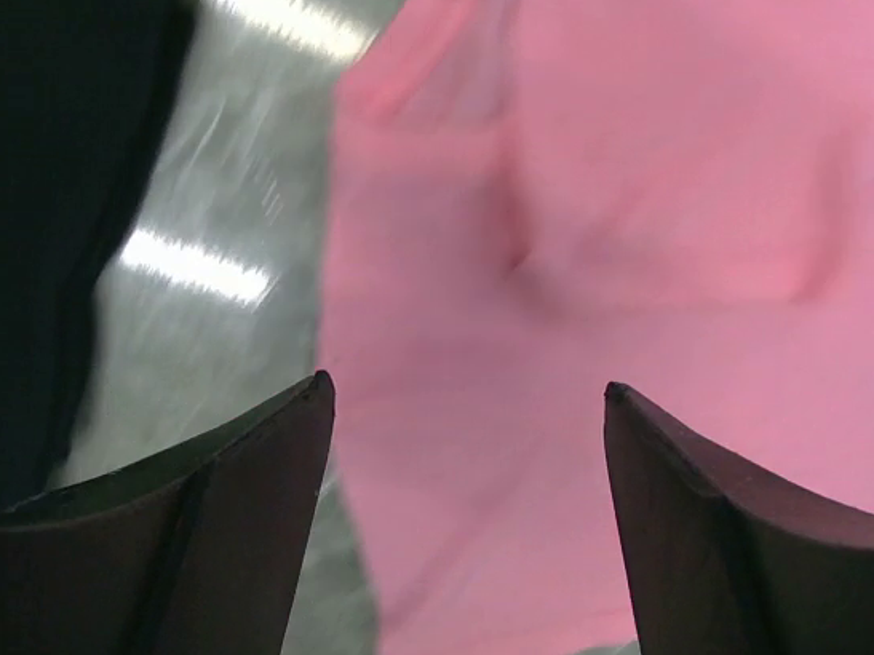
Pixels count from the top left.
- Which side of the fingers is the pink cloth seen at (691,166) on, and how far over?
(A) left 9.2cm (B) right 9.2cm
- B
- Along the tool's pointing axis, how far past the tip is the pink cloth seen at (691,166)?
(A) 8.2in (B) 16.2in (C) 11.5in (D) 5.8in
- D
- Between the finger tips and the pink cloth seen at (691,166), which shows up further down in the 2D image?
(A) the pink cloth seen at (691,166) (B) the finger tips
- B
